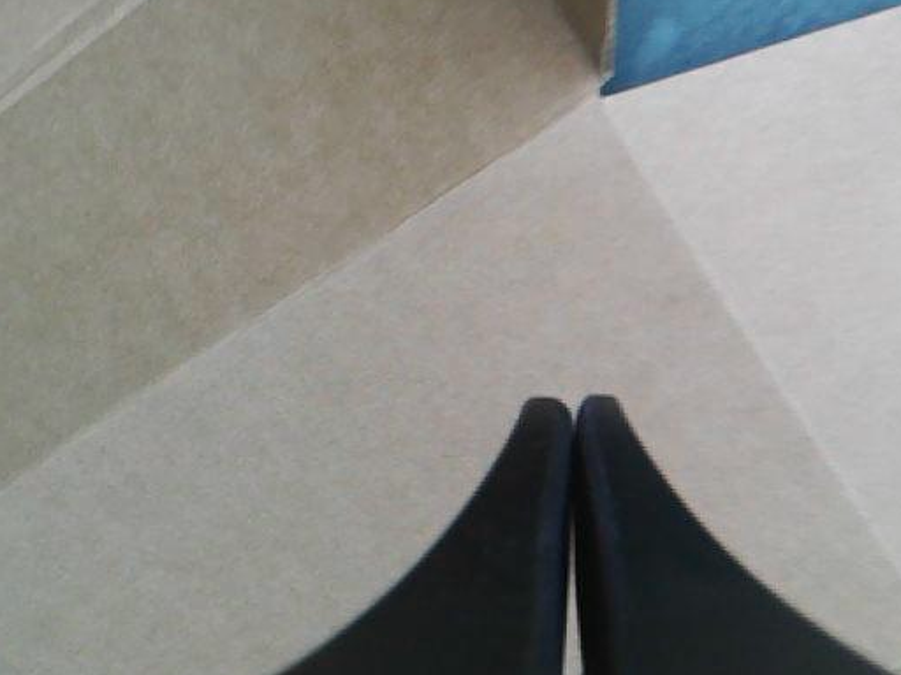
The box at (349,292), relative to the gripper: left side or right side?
left
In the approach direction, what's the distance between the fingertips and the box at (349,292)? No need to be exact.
10 centimeters
